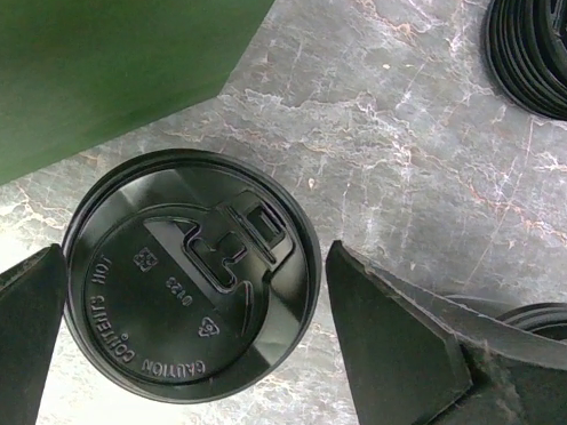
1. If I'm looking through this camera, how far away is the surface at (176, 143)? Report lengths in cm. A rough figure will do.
26 centimeters.
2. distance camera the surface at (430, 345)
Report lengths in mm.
88 millimeters.
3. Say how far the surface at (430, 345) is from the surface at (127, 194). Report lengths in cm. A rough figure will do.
10 centimeters.
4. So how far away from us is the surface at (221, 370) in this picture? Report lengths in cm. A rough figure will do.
15 centimeters.
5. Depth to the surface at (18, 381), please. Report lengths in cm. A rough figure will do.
10 centimeters.
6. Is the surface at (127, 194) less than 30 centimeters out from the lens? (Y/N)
Y.
